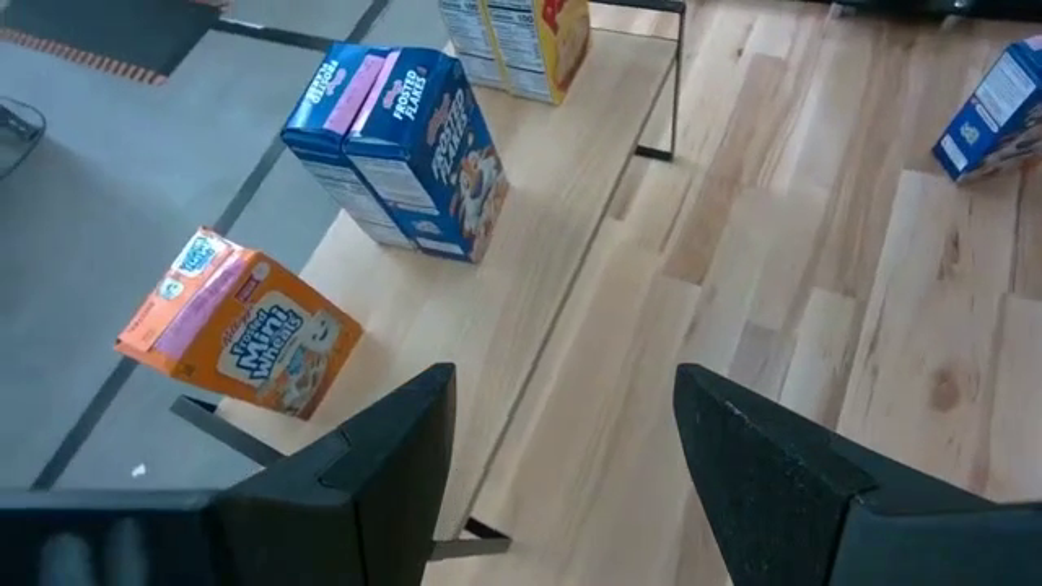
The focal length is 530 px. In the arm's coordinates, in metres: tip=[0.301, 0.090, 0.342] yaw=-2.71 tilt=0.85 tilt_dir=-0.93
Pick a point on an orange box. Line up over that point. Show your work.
Orange box: at (236, 331)
Going straight down, the gripper lands at: (640, 521)
Error right in the image: about -0.183 m
Error up in the image: about 0.073 m
Image right, in the arm's axes = (cos(yaw), sin(yaw)) = (cos(-2.71), sin(-2.71)) = (-0.908, -0.418)
Image up, in the arm's axes = (-sin(yaw), cos(yaw)) = (0.418, -0.908)
Move = error right * image right + error up * image up = -0.183 * (-0.908, -0.418) + 0.073 * (0.418, -0.908) = (0.197, 0.010) m
Target = tip + move = (0.301, 0.090) + (0.197, 0.010) = (0.498, 0.100) m
Length of the move = sqrt(0.197^2 + 0.010^2) = 0.197 m
Lined up already (within 0.02 m)? 0.197 >= 0.02, so no
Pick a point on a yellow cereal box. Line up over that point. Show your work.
Yellow cereal box: at (518, 38)
Going straight down, the gripper lands at: (640, 521)
Error right in the image: about -0.044 m
Error up in the image: about 0.291 m
Image right, in the arm's axes = (cos(yaw), sin(yaw)) = (cos(-2.71), sin(-2.71)) = (-0.908, -0.418)
Image up, in the arm's axes = (-sin(yaw), cos(yaw)) = (0.418, -0.908)
Move = error right * image right + error up * image up = -0.044 * (-0.908, -0.418) + 0.291 * (0.418, -0.908) = (0.162, -0.246) m
Target = tip + move = (0.301, 0.090) + (0.162, -0.246) = (0.463, -0.156) m
Length of the move = sqrt(0.162^2 + (-0.246)^2) = 0.295 m
Lined up already (within 0.02 m)? 0.295 >= 0.02, so no
